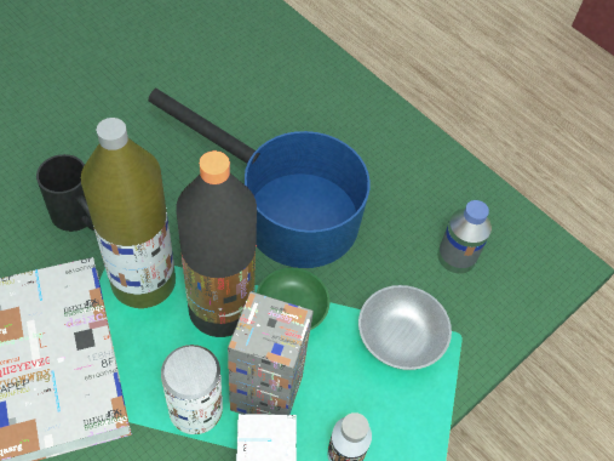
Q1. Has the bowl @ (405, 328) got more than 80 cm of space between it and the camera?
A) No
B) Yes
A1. B)

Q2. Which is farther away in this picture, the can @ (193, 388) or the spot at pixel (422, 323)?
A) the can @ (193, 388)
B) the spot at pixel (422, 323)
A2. B)

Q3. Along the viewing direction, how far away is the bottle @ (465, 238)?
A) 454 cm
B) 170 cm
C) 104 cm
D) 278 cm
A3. C)

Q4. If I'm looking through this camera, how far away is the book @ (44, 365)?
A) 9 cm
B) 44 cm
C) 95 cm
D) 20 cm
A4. C)

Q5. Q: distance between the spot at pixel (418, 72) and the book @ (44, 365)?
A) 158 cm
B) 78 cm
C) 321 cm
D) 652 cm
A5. A)

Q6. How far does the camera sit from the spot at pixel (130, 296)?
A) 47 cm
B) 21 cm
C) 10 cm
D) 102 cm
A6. D)

